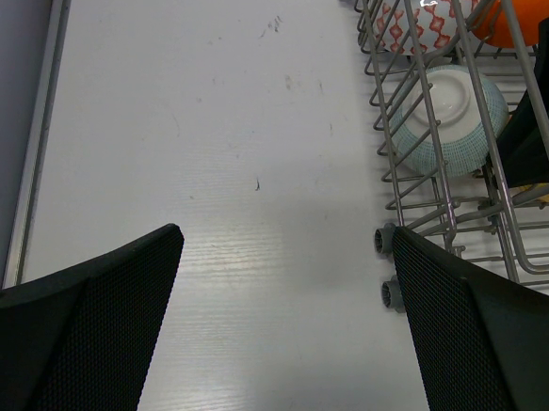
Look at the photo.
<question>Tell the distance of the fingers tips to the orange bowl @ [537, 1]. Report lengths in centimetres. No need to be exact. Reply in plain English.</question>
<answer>Measured at the fingertips, my distance to the orange bowl @ [537, 1] is 39 centimeters.</answer>
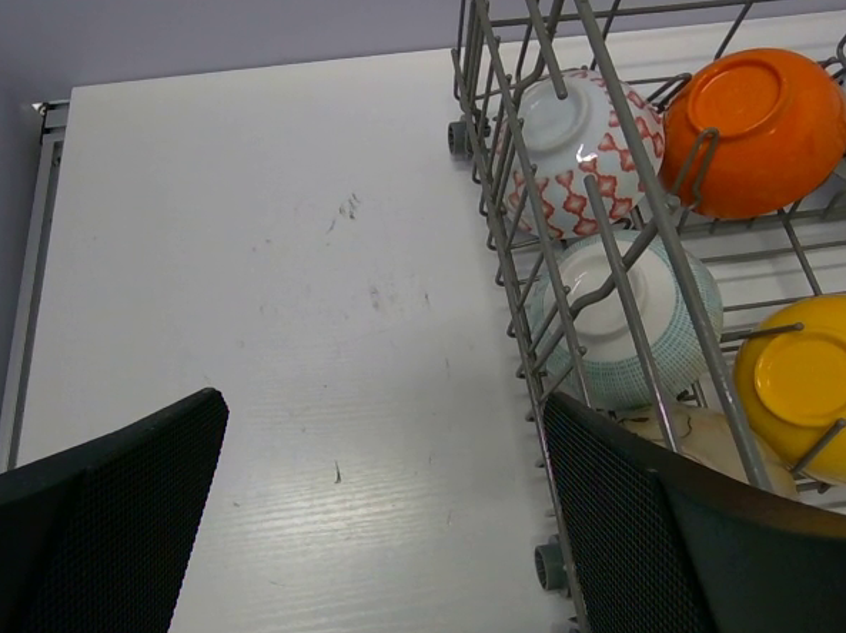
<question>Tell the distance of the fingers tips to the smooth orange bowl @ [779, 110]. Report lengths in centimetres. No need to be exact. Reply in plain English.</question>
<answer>Measured at the fingertips, my distance to the smooth orange bowl @ [779, 110] is 33 centimeters.</answer>
